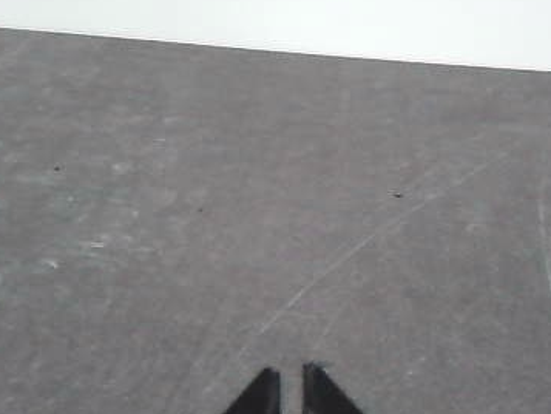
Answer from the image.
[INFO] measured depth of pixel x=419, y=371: 31.7 cm
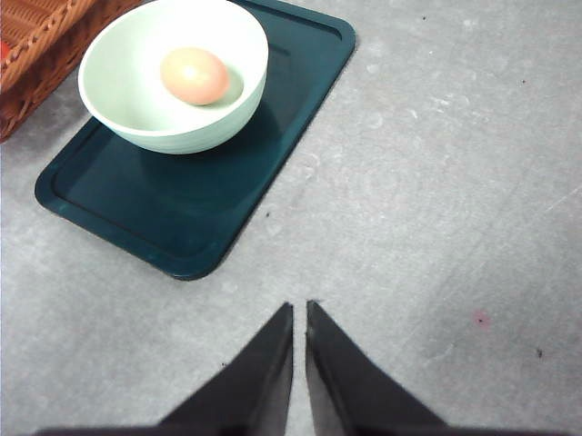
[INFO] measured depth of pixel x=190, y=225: 29.5 cm
